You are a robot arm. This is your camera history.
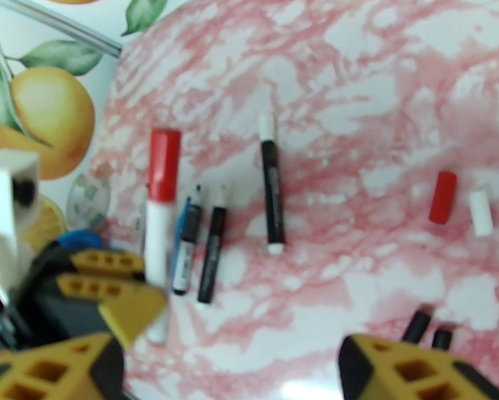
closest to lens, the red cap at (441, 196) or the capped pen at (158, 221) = capped pen
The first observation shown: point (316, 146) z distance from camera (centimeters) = 31.0
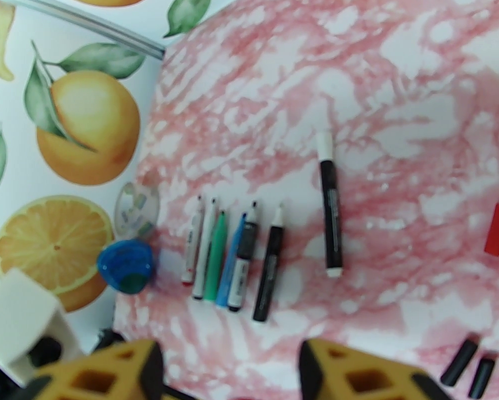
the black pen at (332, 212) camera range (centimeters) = 30.6
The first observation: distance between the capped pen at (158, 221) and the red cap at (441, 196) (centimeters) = 19.3
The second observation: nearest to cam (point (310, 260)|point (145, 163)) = point (310, 260)
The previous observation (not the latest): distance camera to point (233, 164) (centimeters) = 37.6
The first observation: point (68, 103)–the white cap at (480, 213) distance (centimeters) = 81.7
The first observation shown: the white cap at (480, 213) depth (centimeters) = 19.0
